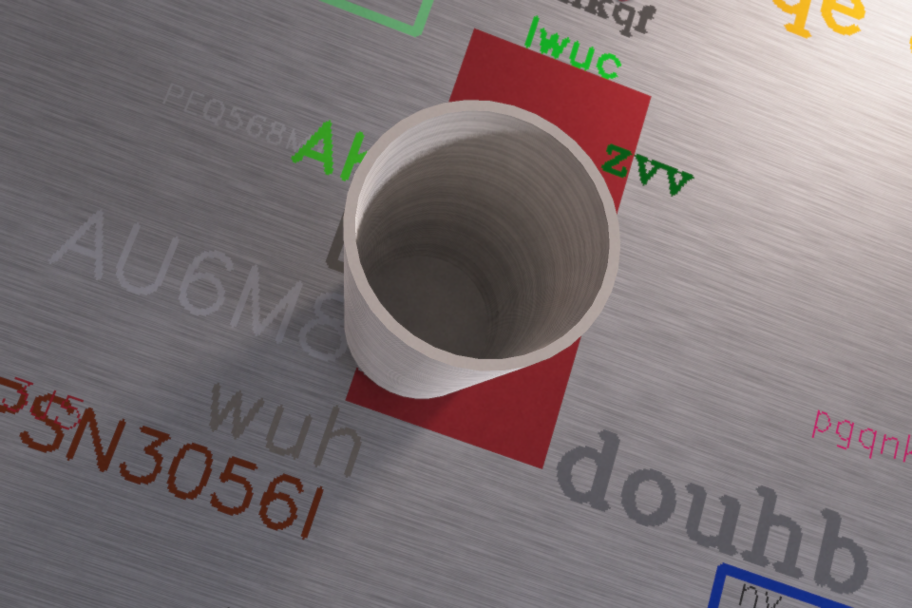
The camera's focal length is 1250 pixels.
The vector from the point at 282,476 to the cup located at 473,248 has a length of 9.6 centimetres.
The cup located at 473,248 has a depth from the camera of 40.8 centimetres.
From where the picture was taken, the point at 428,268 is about 42.4 centimetres away.
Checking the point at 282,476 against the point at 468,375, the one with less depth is the point at 468,375.
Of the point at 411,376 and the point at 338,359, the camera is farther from the point at 338,359.
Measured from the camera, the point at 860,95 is 47.7 centimetres away.
